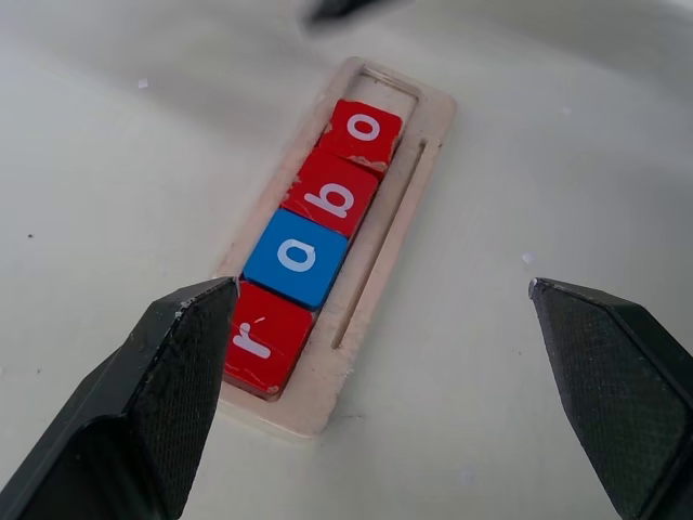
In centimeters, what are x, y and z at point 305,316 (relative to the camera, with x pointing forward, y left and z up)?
(15.5, 1.5, -2.0)

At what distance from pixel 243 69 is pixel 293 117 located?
34mm

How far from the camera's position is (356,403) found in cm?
15.3

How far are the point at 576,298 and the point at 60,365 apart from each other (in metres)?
0.15

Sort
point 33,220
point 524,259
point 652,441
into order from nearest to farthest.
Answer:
point 652,441
point 33,220
point 524,259

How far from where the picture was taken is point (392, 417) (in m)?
0.15

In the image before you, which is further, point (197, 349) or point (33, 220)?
point (33, 220)

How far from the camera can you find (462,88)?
21.7cm

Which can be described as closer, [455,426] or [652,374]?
[652,374]

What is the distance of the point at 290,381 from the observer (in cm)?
15.0

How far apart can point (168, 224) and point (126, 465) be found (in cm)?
11.9

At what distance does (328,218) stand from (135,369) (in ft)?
0.38

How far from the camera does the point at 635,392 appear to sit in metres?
0.07

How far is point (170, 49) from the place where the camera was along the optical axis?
19.2 centimetres

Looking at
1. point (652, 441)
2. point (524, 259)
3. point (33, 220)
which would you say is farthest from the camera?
point (524, 259)

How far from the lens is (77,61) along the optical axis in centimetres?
18.1

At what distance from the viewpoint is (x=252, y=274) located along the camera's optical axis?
0.16 meters

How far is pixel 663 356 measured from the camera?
6.5 cm

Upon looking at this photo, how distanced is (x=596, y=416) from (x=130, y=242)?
0.507ft

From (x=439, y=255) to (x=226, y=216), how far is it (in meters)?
0.09

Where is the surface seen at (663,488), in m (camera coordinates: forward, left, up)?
(0.062, -0.046, -0.033)

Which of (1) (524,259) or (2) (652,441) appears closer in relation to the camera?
(2) (652,441)

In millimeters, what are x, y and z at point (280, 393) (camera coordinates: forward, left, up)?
(147, 22, -46)
